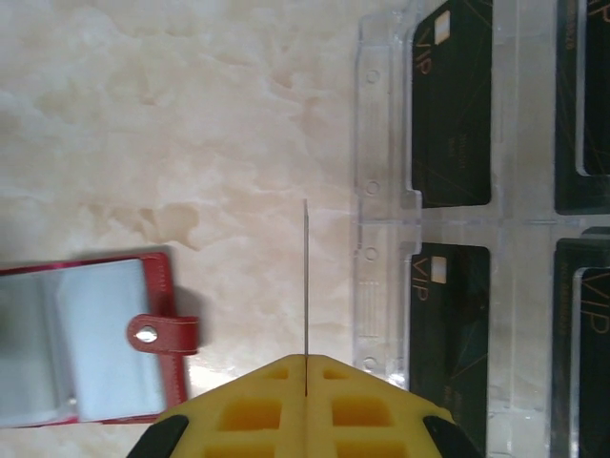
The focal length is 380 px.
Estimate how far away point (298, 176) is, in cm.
21.6
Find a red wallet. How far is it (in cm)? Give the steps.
Location: (96, 341)
Endpoints: (95, 259), (101, 421)
Apparent size = sqrt((101 - 95)**2 + (421 - 259)**2) = 162 px
Actual size ~ 10.0 cm
Depth = focal length * actual size / apparent size = 380 * 10.0 / 162 = 23.5 cm
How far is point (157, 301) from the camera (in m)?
0.22
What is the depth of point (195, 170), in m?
0.23
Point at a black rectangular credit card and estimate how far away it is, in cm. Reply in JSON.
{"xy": [581, 260], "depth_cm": 12.2}
